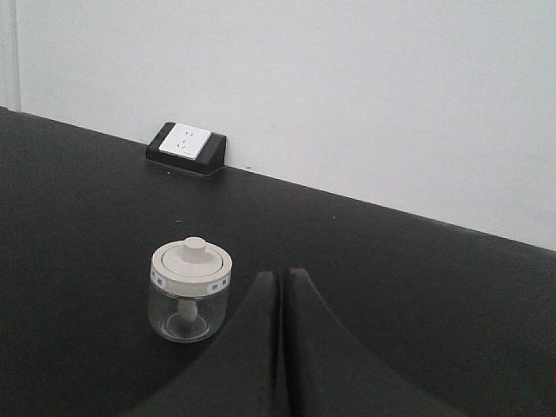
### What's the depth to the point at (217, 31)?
Close to 34.7 in.

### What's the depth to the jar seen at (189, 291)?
Close to 16.0 in.

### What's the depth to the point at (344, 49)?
Close to 32.1 in.

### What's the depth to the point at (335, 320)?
Close to 3.6 in.

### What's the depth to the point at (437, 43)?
Close to 30.1 in.

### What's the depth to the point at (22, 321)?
Close to 17.3 in.

